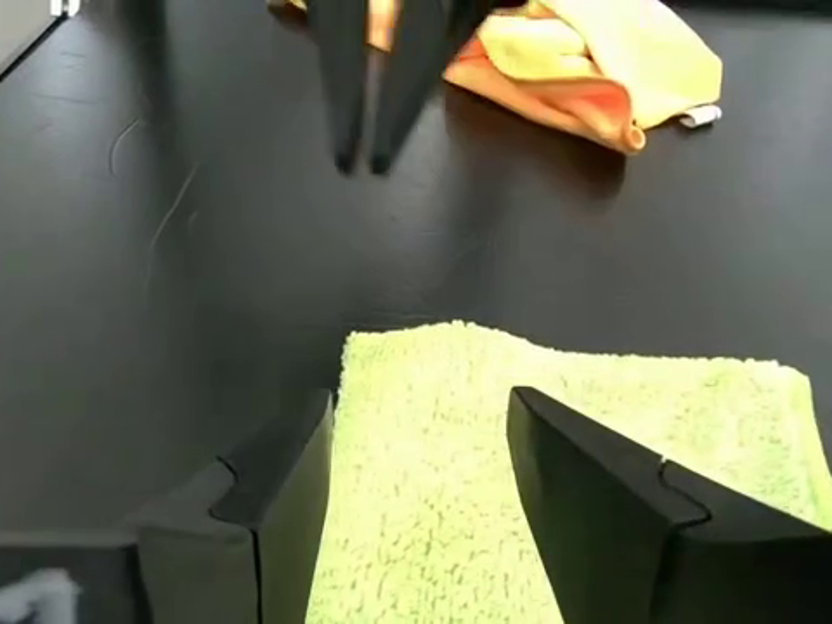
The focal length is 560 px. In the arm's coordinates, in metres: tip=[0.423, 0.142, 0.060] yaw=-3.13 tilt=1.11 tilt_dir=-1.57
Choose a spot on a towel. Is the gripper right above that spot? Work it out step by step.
Towel: at (429, 557)
Where the gripper would land: (398, 530)
Error right in the picture ≈ 0.008 m
Error up in the picture ≈ -0.007 m
Picture right, in the arm's axes = (cos(yaw), sin(yaw)) = (cos(-3.13), sin(-3.13)) = (-1.000, -0.012)
Picture up, in the arm's axes = (-sin(yaw), cos(yaw)) = (0.012, -1.000)
Move = error right · picture right + error up · picture up = 0.008 · (-1.000, -0.012) + (-0.007) · (0.012, -1.000) = (-0.008, 0.007) m
Target = tip + move = (0.423, 0.142) + (-0.008, 0.007) = (0.415, 0.149) m
Distance to move = √((-0.008)² + 0.007²) = 0.011 m
Lined up (within 0.02 m)? 0.011 < 0.02, so yes
